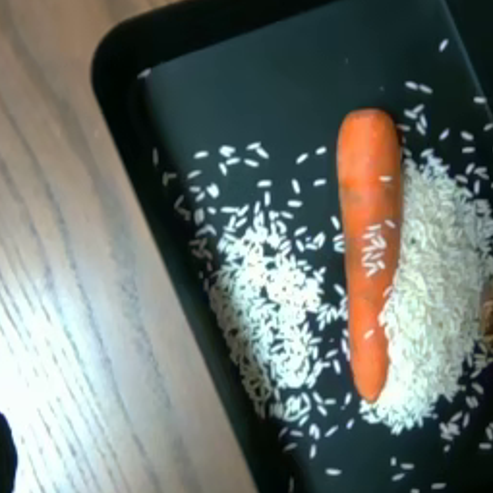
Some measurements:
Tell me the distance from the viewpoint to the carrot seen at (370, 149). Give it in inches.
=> roughly 11.3 in
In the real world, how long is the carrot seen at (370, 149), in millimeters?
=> roughly 131 mm
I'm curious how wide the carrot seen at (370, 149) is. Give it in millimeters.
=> roughly 24 mm
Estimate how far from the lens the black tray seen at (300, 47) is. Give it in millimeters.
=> roughly 309 mm
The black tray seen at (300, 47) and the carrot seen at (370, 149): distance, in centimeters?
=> roughly 6.6 cm
